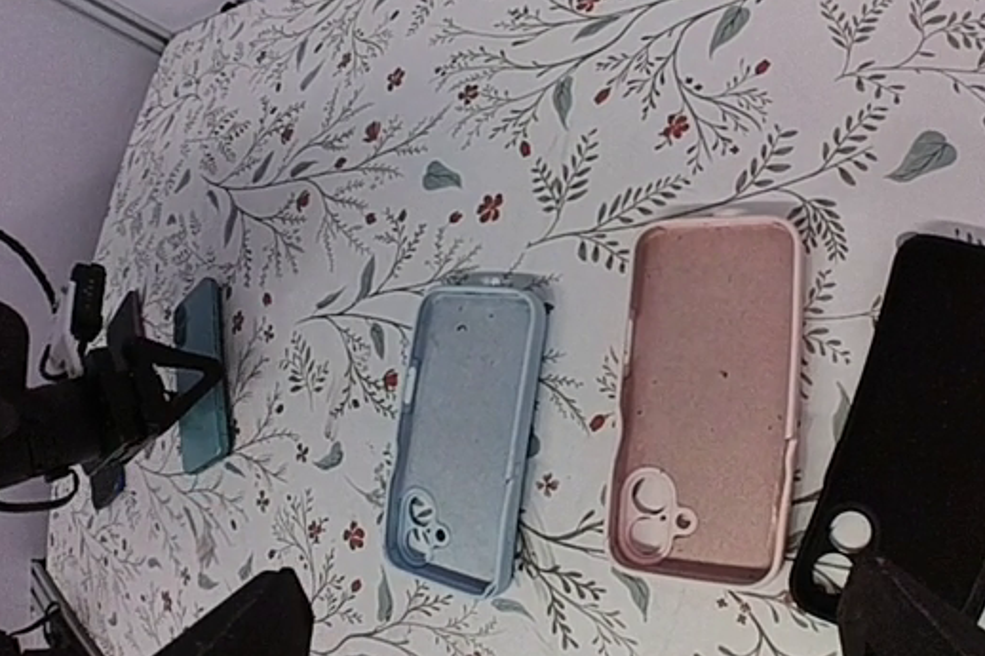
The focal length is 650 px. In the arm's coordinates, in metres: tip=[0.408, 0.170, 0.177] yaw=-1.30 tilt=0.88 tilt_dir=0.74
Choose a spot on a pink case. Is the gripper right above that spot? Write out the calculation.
Pink case: at (702, 478)
Spot straight below the gripper: (772, 529)
Gap right in the picture ≈ -0.029 m
Gap up in the picture ≈ 0.022 m
Picture right, in the arm's axes = (cos(yaw), sin(yaw)) = (cos(-1.30), sin(-1.30)) = (0.267, -0.964)
Picture up, in the arm's axes = (-sin(yaw), cos(yaw)) = (0.964, 0.267)
Move = gap right × picture right + gap up × picture up = -0.029 × (0.267, -0.964) + 0.022 × (0.964, 0.267) = (0.013, 0.034) m
Target = tip + move = (0.408, 0.170) + (0.013, 0.034) = (0.421, 0.204) m
Length of the move = √(0.013² + 0.034²) = 0.036 m
Lined up (within 0.02 m)? 0.036 ≥ 0.02, so no
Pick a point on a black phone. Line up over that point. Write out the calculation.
Black phone: at (930, 472)
Spot straight below the gripper: (772, 529)
Gap right in the picture ≈ 0.061 m
Gap up in the picture ≈ 0.015 m
Picture right, in the arm's axes = (cos(yaw), sin(yaw)) = (cos(-1.30), sin(-1.30)) = (0.267, -0.964)
Picture up, in the arm's axes = (-sin(yaw), cos(yaw)) = (0.964, 0.267)
Move = gap right × picture right + gap up × picture up = 0.061 × (0.267, -0.964) + 0.015 × (0.964, 0.267) = (0.031, -0.055) m
Target = tip + move = (0.408, 0.170) + (0.031, -0.055) = (0.439, 0.115) m
Length of the move = √(0.031² + (-0.055)²) = 0.063 m
Lined up to begin with (within 0.02 m)? 0.063 ≥ 0.02, so no
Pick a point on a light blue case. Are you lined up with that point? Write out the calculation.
Light blue case: at (478, 339)
Spot straight below the gripper: (772, 529)
Gap right in the picture ≈ -0.140 m
Gap up in the picture ≈ 0.094 m
Picture right, in the arm's axes = (cos(yaw), sin(yaw)) = (cos(-1.30), sin(-1.30)) = (0.267, -0.964)
Picture up, in the arm's axes = (-sin(yaw), cos(yaw)) = (0.964, 0.267)
Move = gap right × picture right + gap up × picture up = -0.140 × (0.267, -0.964) + 0.094 × (0.964, 0.267) = (0.053, 0.160) m
Target = tip + move = (0.408, 0.170) + (0.053, 0.160) = (0.461, 0.330) m
Length of the move = √(0.053² + 0.160²) = 0.169 m
Lined up (within 0.02 m)? 0.169 ≥ 0.02, so no
